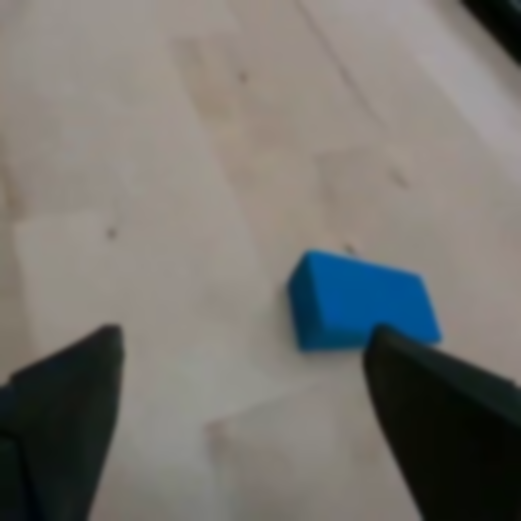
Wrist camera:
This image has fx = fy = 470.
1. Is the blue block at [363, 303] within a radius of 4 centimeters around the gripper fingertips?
Nope
